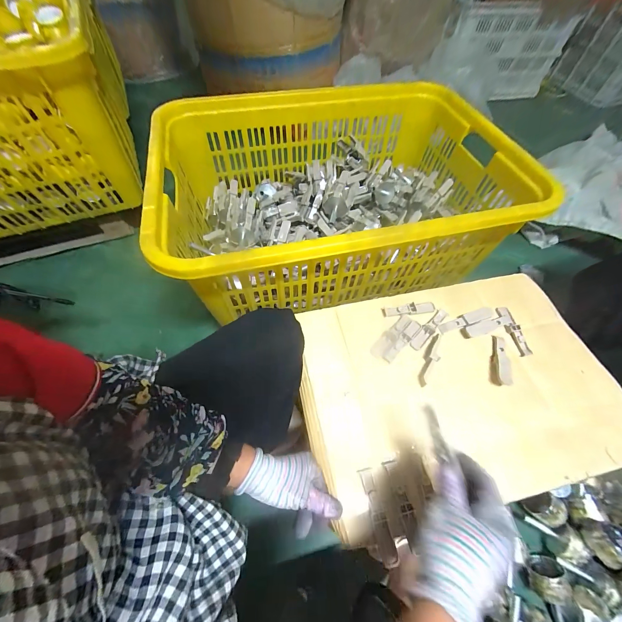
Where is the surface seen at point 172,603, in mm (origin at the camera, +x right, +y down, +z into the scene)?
(-136, 286, 267)

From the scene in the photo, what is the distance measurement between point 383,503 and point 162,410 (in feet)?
0.970

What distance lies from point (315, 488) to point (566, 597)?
53.6 centimetres

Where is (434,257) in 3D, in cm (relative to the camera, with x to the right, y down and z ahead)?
(28.1, -12.3, 62.1)

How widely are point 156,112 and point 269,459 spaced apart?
0.776 metres

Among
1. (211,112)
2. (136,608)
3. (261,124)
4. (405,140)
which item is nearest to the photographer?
(136,608)

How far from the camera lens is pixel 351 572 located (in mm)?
519

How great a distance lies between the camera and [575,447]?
40.2 cm

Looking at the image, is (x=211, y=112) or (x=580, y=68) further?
(x=580, y=68)

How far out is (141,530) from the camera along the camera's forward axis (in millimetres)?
285

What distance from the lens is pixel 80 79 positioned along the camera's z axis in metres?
0.586

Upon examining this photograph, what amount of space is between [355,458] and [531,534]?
0.513 metres

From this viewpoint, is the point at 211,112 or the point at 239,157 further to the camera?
the point at 239,157

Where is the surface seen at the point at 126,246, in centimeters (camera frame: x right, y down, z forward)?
(-63.2, -22.2, 93.0)

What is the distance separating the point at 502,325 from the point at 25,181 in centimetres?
110.6

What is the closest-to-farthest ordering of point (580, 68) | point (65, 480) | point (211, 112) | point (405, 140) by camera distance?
point (65, 480)
point (211, 112)
point (405, 140)
point (580, 68)

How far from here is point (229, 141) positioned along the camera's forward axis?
764mm

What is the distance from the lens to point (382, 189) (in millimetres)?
771

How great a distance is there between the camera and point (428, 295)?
20.69 inches

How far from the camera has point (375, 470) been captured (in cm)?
37.8

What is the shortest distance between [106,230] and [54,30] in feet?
1.537

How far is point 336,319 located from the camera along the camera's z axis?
1.609ft

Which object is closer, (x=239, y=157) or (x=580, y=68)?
(x=239, y=157)
